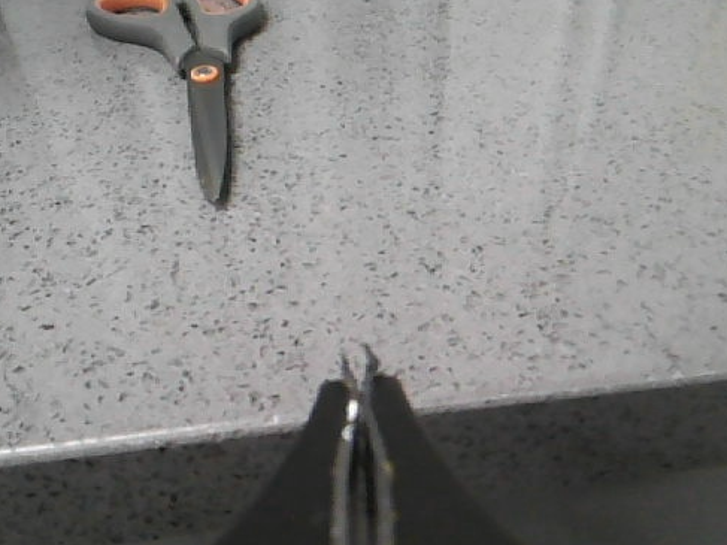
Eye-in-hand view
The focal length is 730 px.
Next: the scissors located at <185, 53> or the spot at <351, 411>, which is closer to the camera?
Closer: the spot at <351, 411>

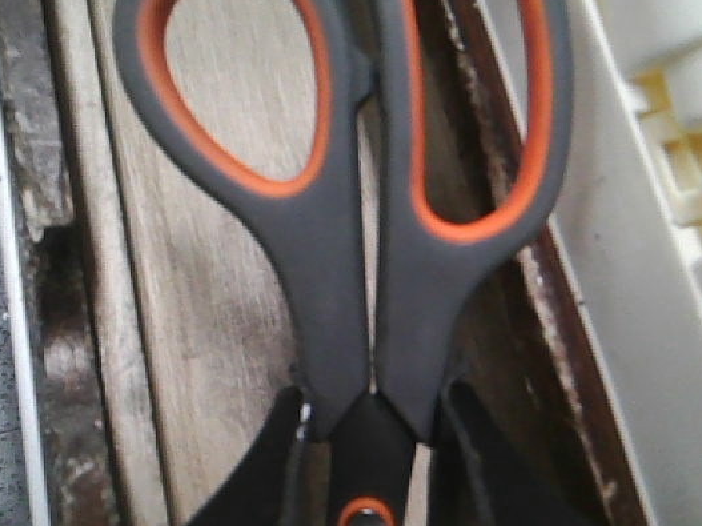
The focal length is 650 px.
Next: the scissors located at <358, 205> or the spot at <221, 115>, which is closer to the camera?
Closer: the scissors located at <358, 205>

